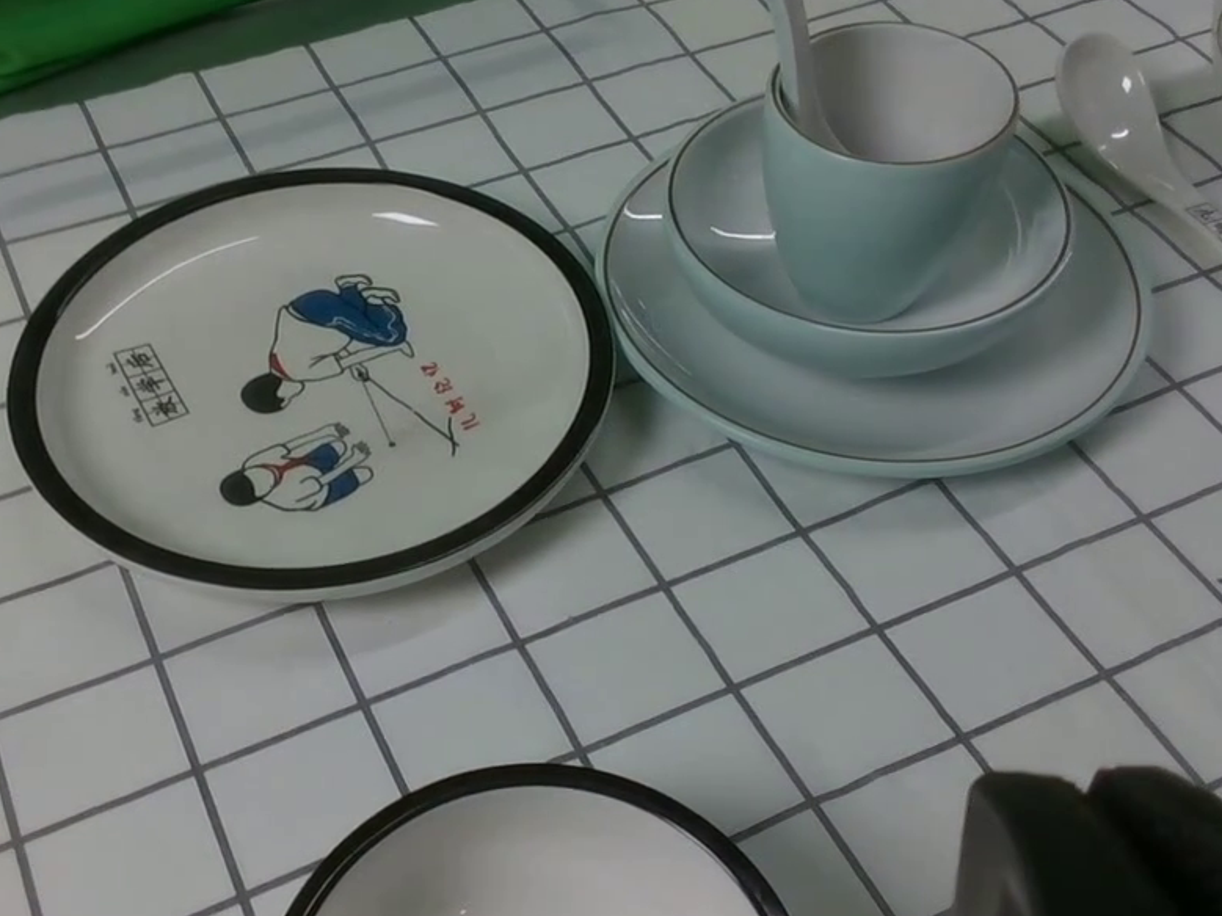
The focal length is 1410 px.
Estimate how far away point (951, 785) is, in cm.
37.5
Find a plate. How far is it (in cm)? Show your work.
Location: (309, 385)
Edge pixels: (10, 385), (609, 385)
Span in pixels = 609 - 10 = 599 px
Physical span ≈ 18.6 cm
Depth = focal length × physical span / span in pixels = 1410 × 18.6 / 599 = 43.8 cm
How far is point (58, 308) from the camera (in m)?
0.465
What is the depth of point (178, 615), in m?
0.412
